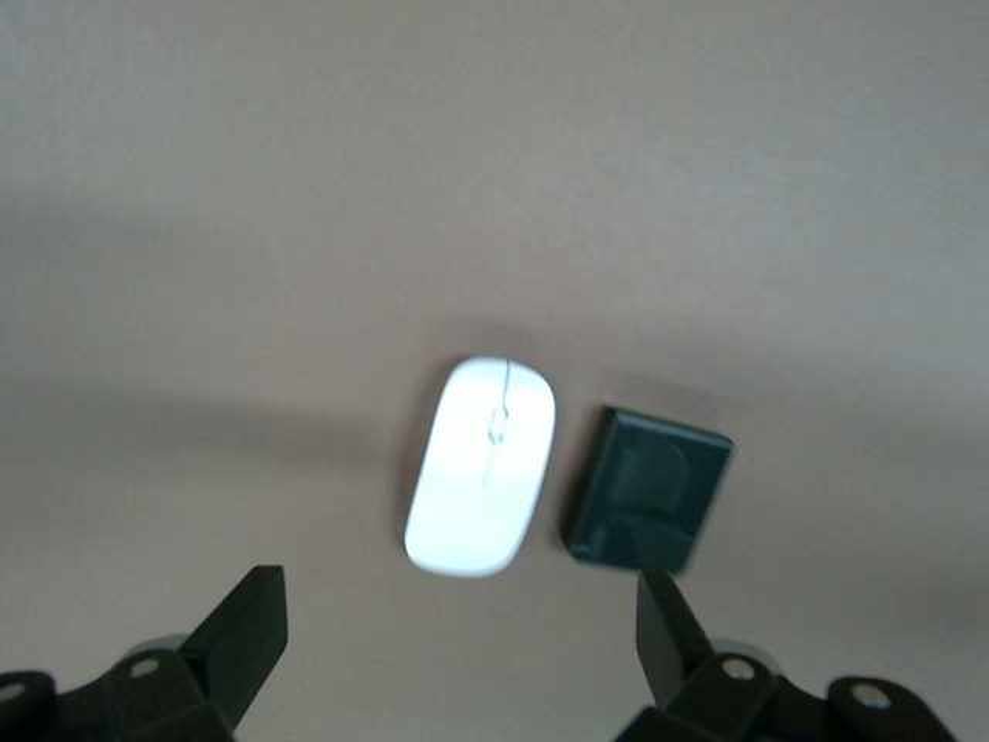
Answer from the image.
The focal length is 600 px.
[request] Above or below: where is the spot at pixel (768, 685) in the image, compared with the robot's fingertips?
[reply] below
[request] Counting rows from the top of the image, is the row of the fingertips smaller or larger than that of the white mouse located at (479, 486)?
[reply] larger
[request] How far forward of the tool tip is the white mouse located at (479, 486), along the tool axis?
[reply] 118mm
